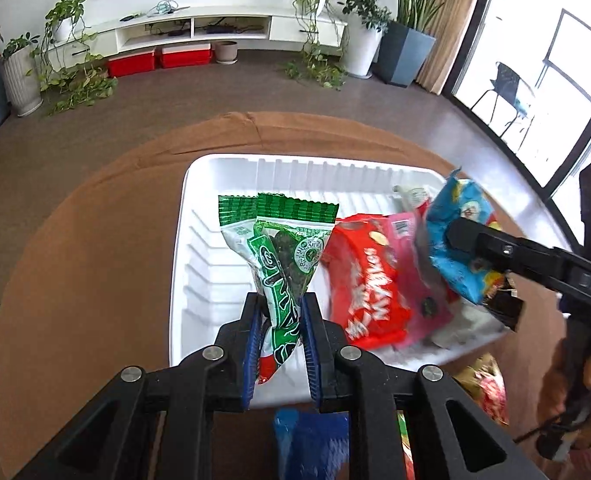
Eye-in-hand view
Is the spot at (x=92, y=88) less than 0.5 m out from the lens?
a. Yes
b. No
b
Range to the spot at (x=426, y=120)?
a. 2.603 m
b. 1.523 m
b
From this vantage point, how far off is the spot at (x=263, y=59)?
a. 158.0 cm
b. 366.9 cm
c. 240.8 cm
a
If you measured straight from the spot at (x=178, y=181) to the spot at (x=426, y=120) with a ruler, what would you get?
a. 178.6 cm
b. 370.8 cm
a
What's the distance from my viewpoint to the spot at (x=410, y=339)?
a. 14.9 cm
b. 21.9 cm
a
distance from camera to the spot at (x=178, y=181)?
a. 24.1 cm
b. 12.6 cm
a
